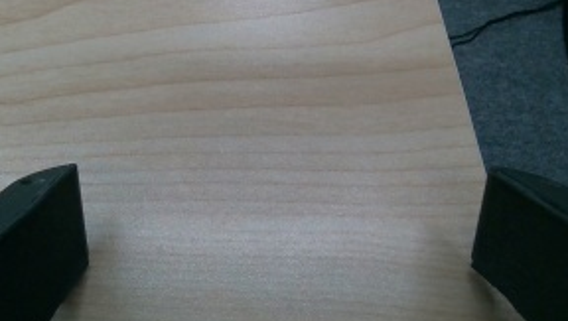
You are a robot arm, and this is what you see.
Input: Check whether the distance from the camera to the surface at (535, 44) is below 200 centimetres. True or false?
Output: True
